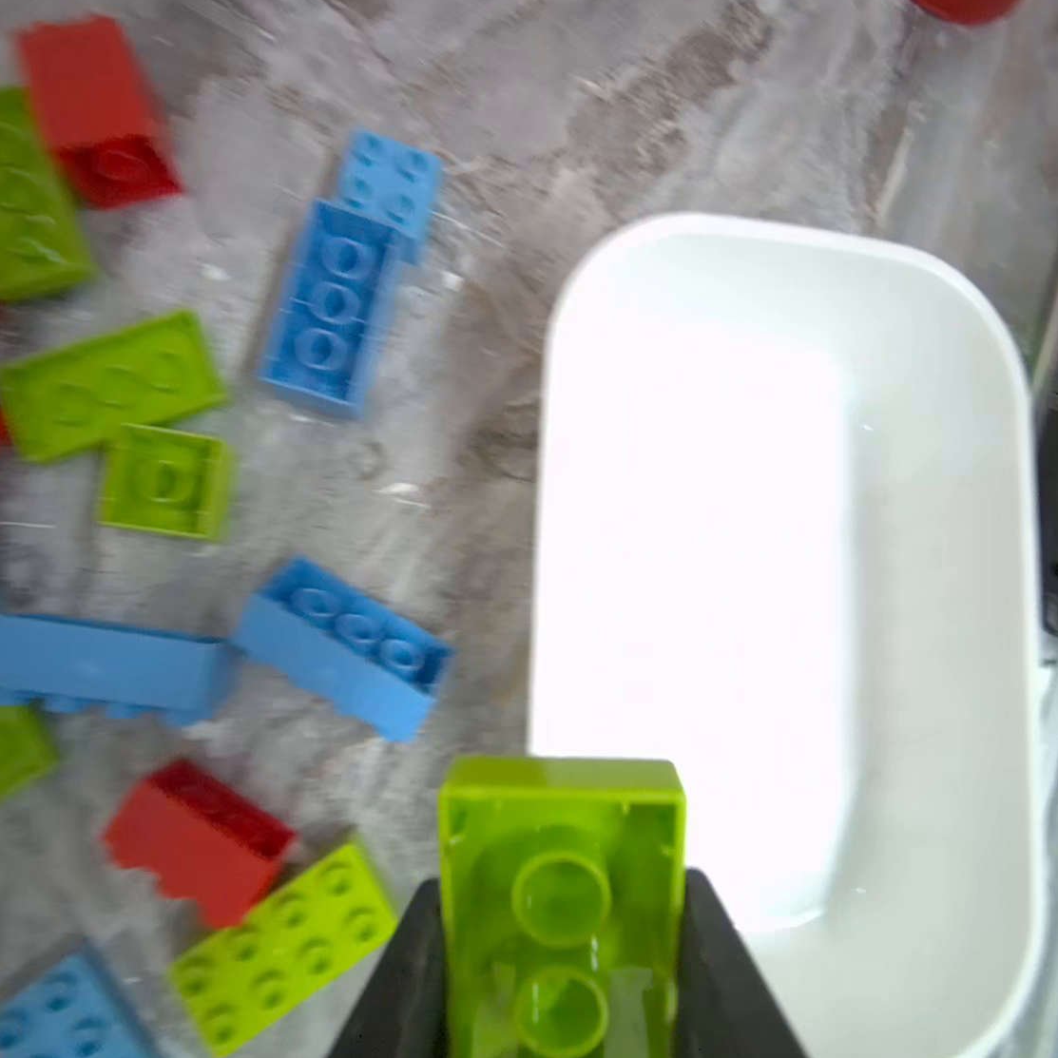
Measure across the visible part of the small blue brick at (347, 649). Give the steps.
Actual span ≈ 6.3 cm
Opposite edges: (255, 594), (435, 702)
Span in the image = sqrt((435 - 255)^2 + (702 - 594)^2) = 210 px
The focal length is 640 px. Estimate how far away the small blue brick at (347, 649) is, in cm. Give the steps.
Depth = focal length * actual span / span in the image = 640 * 6.3 / 210 = 19.2 cm
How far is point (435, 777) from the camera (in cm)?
23.3
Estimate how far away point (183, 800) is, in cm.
19.8
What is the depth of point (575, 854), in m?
0.080
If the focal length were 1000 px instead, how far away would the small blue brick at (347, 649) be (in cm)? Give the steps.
Depth = focal length * actual span / span in the image = 1000 * 6.3 / 210 = 30.0 cm
